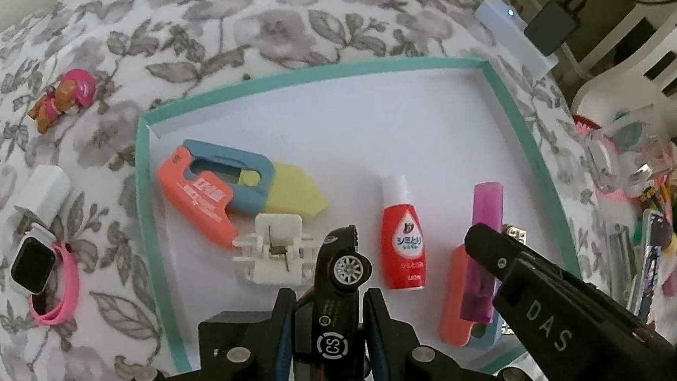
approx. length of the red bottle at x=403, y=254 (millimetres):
73
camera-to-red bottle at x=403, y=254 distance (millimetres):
177
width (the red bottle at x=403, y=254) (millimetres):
26
